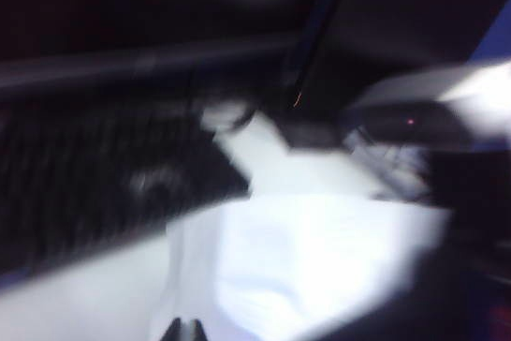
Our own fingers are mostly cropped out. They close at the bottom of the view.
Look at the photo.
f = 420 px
[request] What forward distance along the gripper's pointing direction separates the fingertips from the black keyboard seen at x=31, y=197?
A. 16 inches
B. 9 inches
[reply] B
[request] Tell me the sideways distance I'd have to cover to line up with the black keyboard.
A. left by 6 inches
B. right by 6 inches
[reply] A
